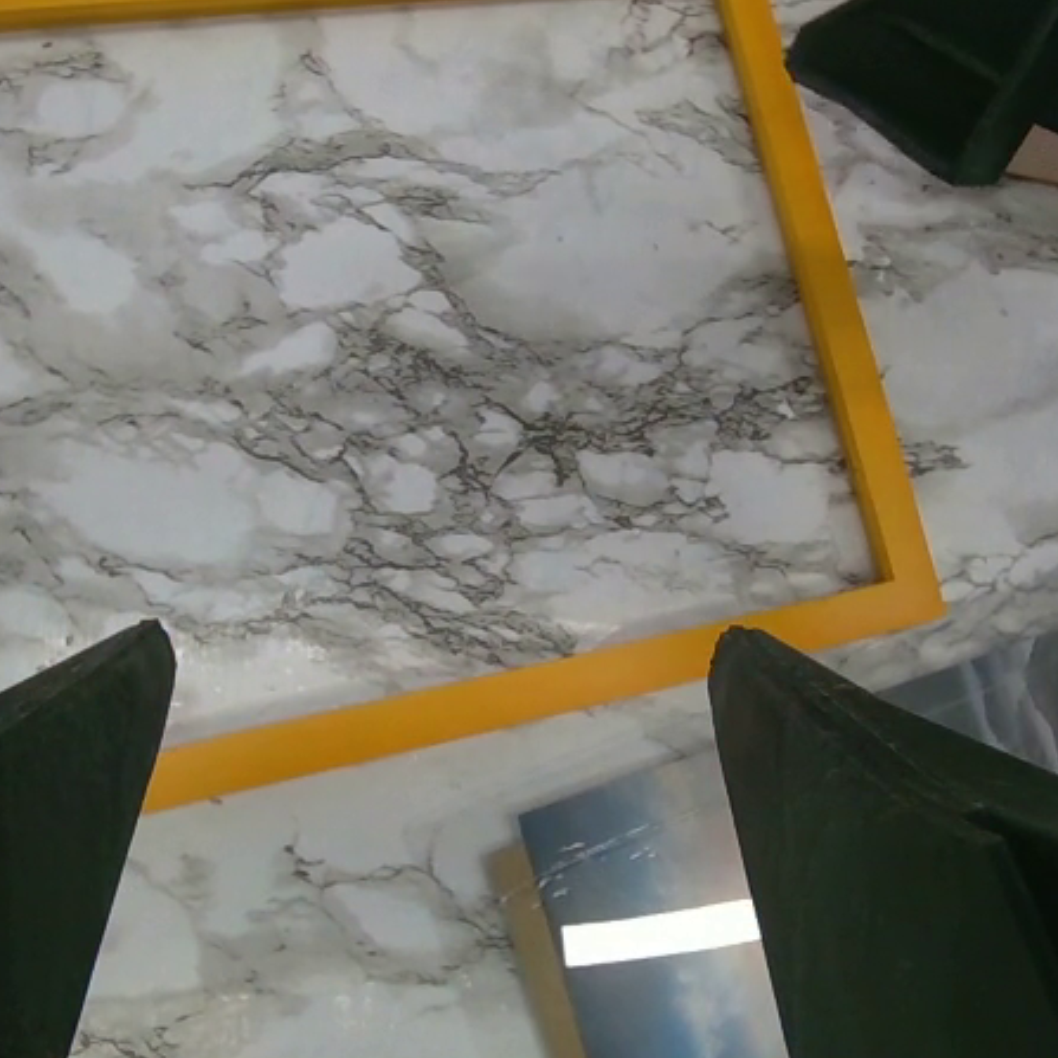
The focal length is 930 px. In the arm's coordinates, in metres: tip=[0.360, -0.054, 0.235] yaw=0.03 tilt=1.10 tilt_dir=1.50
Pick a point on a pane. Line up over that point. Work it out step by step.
Pane: pixel (353, 346)
Spot straight below the gripper: (364, 707)
Offset right in the image ≈ -0.009 m
Offset up in the image ≈ 0.145 m
Image right, in the arm's axes = (cos(yaw), sin(yaw)) = (cos(0.03), sin(0.03)) = (1.000, 0.030)
Image up, in the arm's axes = (-sin(yaw), cos(yaw)) = (-0.030, 1.000)
Move = offset right × image right + offset up × image up = -0.009 × (1.000, 0.030) + 0.145 × (-0.030, 1.000) = (-0.013, 0.145) m
New position = tip + move = (0.360, -0.054) + (-0.013, 0.145) = (0.347, 0.091) m
Length of the move = √((-0.013)² + 0.145²) = 0.146 m
Lined up to begin with (within 0.02 m)? 0.146 ≥ 0.02, so no
